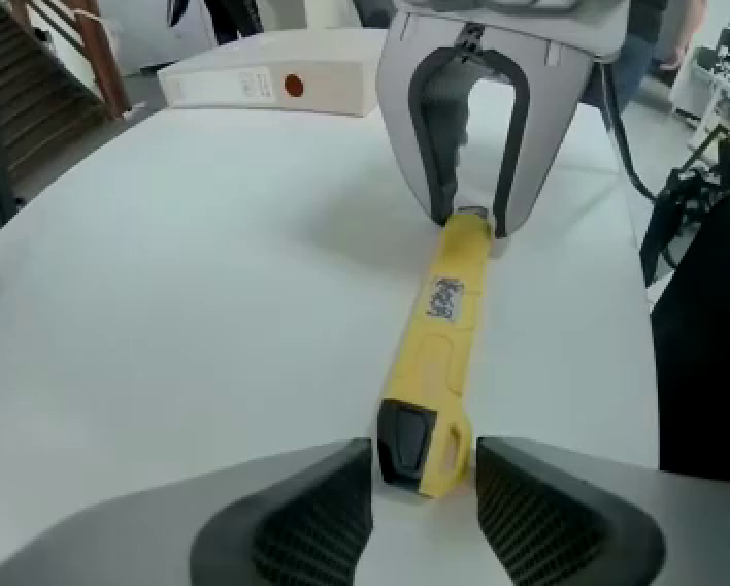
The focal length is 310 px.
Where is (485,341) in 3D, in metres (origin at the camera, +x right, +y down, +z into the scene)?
(0.054, 0.022, 0.132)

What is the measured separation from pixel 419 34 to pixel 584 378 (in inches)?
6.87

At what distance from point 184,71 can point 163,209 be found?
0.26 m

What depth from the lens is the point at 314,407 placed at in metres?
0.12

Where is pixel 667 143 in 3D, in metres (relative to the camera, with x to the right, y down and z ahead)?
(2.618, -1.353, 1.796)

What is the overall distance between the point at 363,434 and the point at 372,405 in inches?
0.48

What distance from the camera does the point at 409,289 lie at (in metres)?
0.15

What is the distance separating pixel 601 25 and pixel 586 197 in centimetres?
14.4

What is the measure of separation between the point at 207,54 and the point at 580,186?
0.52 meters

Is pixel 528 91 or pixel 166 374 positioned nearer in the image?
pixel 528 91

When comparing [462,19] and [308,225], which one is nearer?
[462,19]

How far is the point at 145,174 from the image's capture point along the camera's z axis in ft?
0.89

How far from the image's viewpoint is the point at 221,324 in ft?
0.50

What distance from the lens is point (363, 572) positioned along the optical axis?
0.275 feet

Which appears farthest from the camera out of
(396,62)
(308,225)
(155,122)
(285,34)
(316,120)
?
(285,34)

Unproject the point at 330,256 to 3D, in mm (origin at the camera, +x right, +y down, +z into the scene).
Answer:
(-19, -20, 176)

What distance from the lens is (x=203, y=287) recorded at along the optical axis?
0.17 metres

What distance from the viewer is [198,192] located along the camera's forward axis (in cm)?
23.5

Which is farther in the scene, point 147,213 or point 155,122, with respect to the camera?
point 155,122

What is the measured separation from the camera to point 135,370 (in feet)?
0.45

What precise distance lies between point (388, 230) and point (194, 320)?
0.12 metres

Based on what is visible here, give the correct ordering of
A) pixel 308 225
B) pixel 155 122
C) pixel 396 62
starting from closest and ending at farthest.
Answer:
pixel 396 62 → pixel 308 225 → pixel 155 122

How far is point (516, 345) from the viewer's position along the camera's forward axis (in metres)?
0.13
